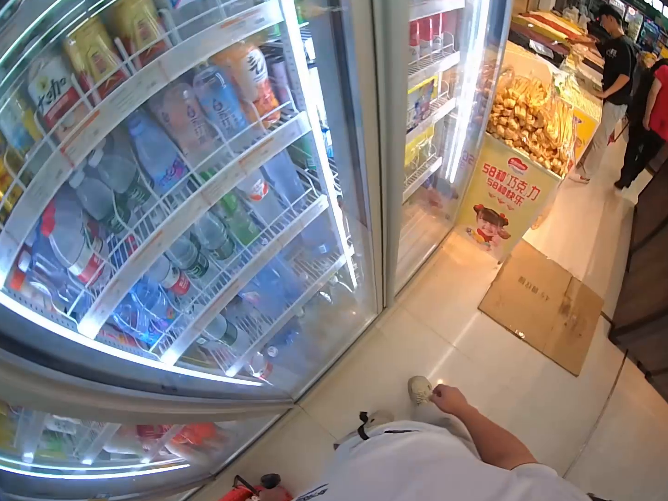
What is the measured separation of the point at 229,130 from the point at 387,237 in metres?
0.519

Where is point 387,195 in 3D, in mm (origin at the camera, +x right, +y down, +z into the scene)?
(123, -127, 635)

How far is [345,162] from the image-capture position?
0.547 metres

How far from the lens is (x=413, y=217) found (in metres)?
1.428

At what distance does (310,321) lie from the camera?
1176 millimetres

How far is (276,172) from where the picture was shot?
2.127 feet

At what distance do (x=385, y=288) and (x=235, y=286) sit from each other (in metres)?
0.631

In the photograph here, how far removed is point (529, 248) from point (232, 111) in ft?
5.760

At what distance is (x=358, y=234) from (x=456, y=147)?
2.331 ft

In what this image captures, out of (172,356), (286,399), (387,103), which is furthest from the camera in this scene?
(286,399)

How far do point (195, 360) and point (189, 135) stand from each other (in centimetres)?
81.5

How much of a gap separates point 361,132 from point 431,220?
1201 mm

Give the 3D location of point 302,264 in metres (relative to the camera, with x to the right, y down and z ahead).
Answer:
(-0.126, 0.054, 1.116)

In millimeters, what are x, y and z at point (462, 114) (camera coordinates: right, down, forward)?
(509, -552, 962)

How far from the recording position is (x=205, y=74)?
370 millimetres

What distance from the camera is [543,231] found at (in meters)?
1.790

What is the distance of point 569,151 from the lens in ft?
2.662

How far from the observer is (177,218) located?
17.30 inches

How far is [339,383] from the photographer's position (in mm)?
1467

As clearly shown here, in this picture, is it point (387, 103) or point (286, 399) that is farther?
point (286, 399)

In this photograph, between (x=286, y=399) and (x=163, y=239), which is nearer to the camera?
(x=163, y=239)

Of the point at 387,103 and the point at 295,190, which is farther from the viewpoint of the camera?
the point at 295,190

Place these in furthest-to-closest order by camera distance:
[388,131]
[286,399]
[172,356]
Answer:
[286,399], [172,356], [388,131]
